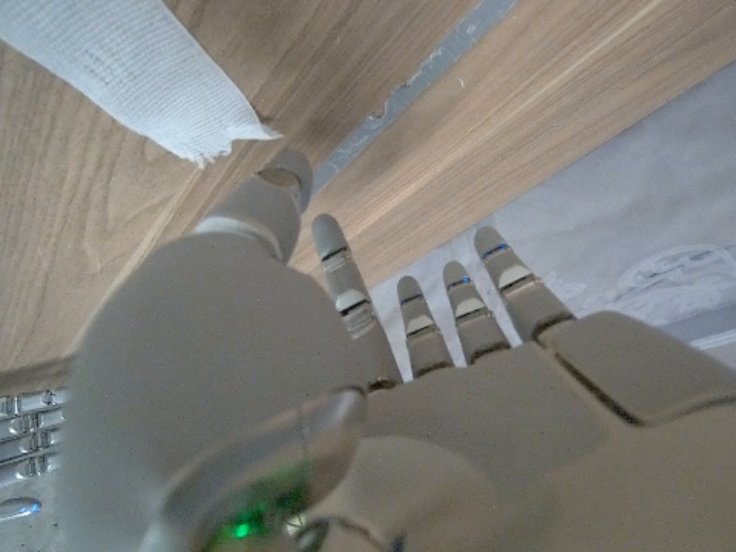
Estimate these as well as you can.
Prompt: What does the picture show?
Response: A grey robotic hand is seen close up beside a wood-grain surface with a strip of white woven fabric on it.

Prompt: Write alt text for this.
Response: A grey robot hand reaches toward white fabric on a wooden surface.

Prompt: Which is the more faraway one, the bandage at [151, 77] or the point at [216, 157]?
Response: The point at [216, 157]

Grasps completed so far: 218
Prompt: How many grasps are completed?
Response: 218 grasps

Prompt: I want the one farther from the camera, the point at [388, 301] or the point at [591, 46].
Response: The point at [388, 301]

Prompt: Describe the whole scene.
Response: A grey robotic hand with jointed fingers fills much of the view, with a green light glowing near the bottom. Behind it is a wood-grain surface with a grey strip along it and a piece of white ribbed fabric with a frayed end. A pale, whitish surface lies beyond the wood, and some shiny metallic parts show at the lower left.

Prompt: the depth at the point at [581, 307]?
Response: About 35.1cm

